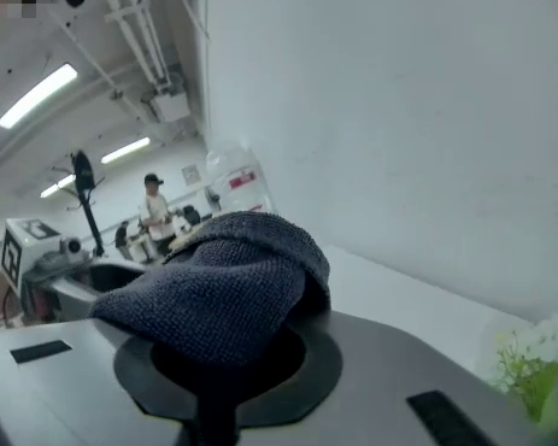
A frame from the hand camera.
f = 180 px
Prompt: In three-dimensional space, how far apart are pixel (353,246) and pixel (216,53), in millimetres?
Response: 1341

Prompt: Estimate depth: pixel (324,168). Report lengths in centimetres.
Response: 53.4

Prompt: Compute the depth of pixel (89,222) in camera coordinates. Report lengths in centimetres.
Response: 82.5

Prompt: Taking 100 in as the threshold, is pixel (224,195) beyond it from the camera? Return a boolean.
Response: false

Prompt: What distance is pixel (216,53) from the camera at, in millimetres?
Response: 837

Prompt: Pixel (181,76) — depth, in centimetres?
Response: 210.9

